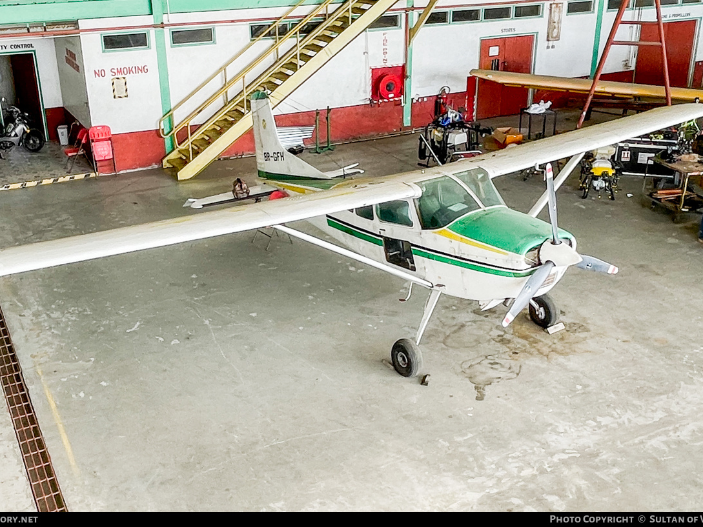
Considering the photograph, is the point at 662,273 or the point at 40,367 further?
the point at 662,273

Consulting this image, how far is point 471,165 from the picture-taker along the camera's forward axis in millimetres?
10515

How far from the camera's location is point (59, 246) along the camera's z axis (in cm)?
820

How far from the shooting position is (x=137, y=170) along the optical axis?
18269mm

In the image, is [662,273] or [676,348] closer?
[676,348]

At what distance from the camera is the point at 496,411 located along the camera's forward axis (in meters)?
9.16

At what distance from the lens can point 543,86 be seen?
62.8 ft

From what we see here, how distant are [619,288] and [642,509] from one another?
5106 millimetres

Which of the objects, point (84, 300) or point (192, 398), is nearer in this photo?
point (192, 398)

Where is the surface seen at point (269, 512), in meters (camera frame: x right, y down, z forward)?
(-0.83, 2.53, 7.65)

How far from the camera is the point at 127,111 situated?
17799mm

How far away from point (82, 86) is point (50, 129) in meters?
3.68

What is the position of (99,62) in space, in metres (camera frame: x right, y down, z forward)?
(-5.73, -4.58, 17.09)

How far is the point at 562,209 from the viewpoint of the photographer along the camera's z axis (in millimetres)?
15319

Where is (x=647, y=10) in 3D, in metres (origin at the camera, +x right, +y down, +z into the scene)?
(9.49, -8.10, 24.21)

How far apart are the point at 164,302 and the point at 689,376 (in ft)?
25.1

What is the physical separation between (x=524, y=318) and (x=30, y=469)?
695 centimetres

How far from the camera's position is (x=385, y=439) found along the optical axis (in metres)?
8.69

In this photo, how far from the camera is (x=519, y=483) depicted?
7996 millimetres

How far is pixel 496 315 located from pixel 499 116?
12548 millimetres

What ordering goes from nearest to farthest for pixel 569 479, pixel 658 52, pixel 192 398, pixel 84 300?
pixel 569 479 < pixel 192 398 < pixel 84 300 < pixel 658 52

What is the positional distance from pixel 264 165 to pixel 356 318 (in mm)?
3576

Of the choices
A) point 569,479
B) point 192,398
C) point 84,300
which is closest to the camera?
point 569,479
